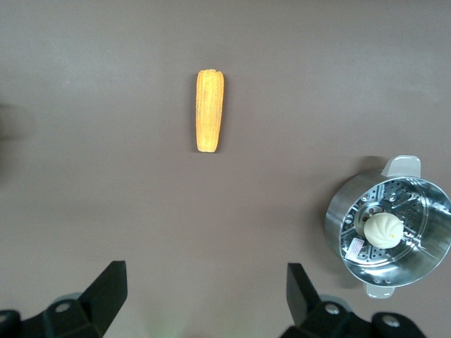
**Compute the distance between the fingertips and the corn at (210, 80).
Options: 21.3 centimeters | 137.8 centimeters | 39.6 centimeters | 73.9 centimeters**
39.6 centimeters

